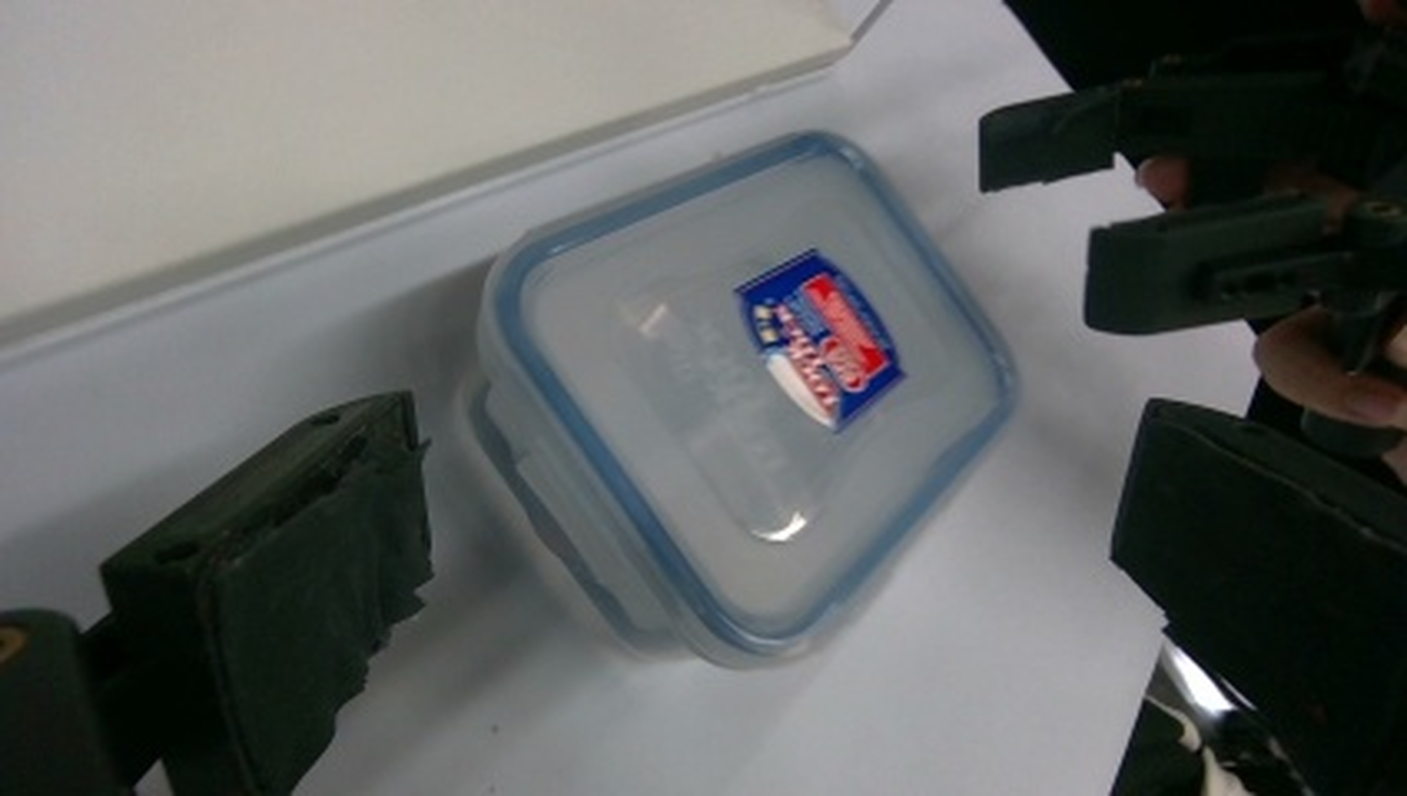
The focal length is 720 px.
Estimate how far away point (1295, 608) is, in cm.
6.5
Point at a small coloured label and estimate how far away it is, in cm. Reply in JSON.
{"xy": [817, 333], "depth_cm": 15.7}
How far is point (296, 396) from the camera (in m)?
0.148
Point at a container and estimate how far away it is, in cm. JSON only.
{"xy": [748, 373], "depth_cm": 14.4}
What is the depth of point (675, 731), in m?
0.161
